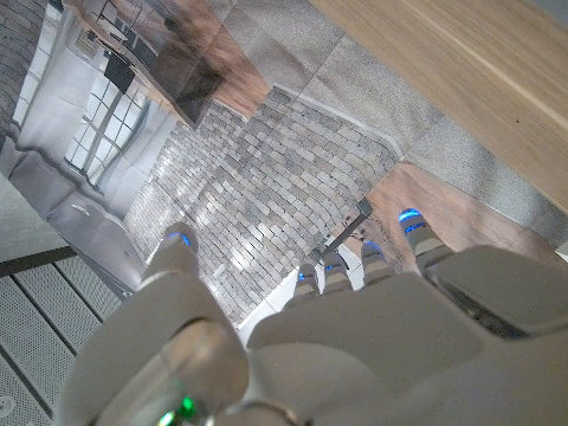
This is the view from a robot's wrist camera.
Prompt: Which one's nearer, the point at (299, 262) or the point at (59, 143)?
Response: the point at (299, 262)

Prompt: The point at (53, 51) is how far from the camera?
Response: 25.6 inches

Prompt: Tell me the distance from the camera to the point at (368, 161).
Response: 21.1 inches

